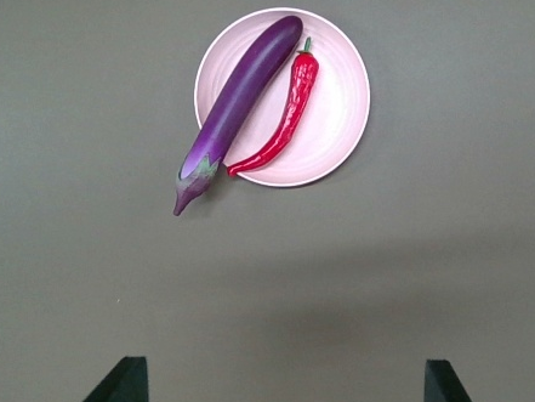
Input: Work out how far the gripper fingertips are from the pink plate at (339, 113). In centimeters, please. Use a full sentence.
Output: Measured from the fingertips, the pink plate at (339, 113) is 40.4 cm away.
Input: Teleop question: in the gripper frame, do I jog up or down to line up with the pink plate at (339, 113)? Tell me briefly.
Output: Shift up.
